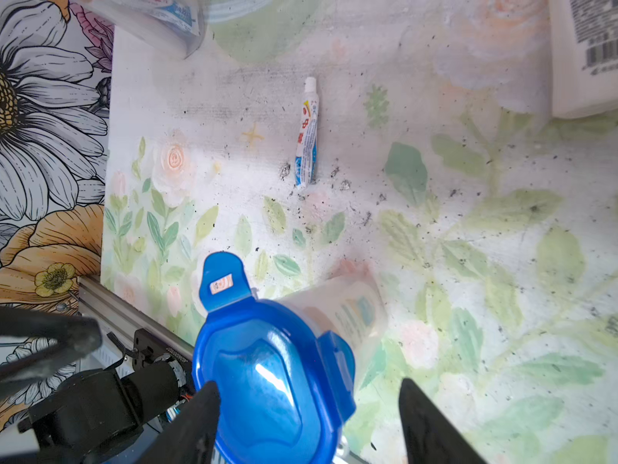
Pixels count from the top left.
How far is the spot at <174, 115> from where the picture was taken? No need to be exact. The depth is 35 cm.
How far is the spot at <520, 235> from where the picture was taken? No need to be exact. The depth is 19 cm.
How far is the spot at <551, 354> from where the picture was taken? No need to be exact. The depth is 19 cm.
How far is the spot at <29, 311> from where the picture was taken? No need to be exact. The depth is 11 cm.
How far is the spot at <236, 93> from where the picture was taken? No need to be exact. The depth is 30 cm.
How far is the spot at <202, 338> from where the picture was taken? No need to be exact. The depth is 14 cm.
